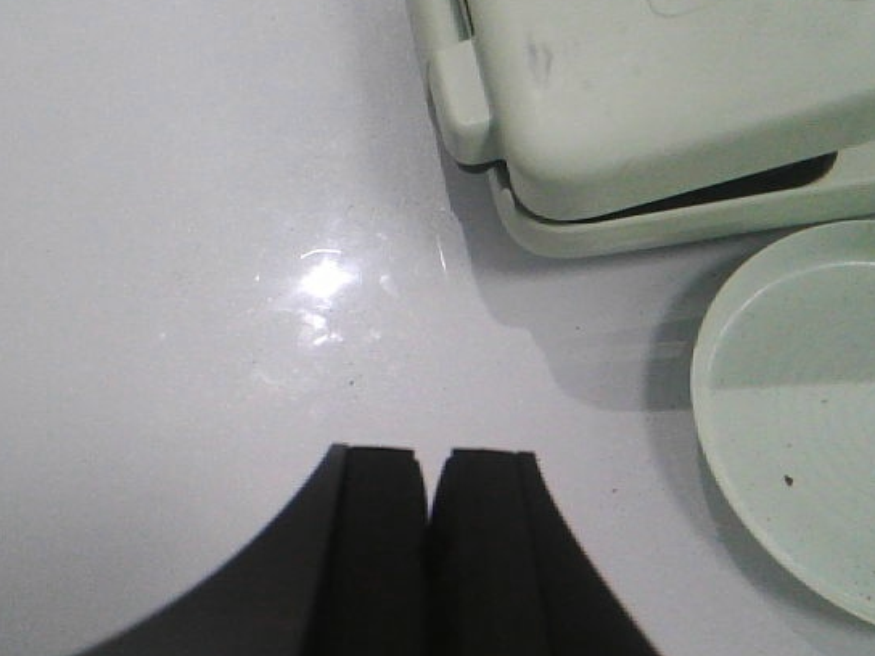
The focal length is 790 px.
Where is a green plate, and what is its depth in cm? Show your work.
Location: (821, 373)
Opposite edges: (819, 227), (819, 592)
Apparent size = 592 − 227 = 365 px
Real size ≈ 16.3 cm
Depth = focal length × real size / apparent size = 790 × 16.3 / 365 = 35.3 cm
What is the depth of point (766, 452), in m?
0.342
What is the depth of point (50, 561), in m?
0.340
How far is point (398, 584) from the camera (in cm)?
8.3
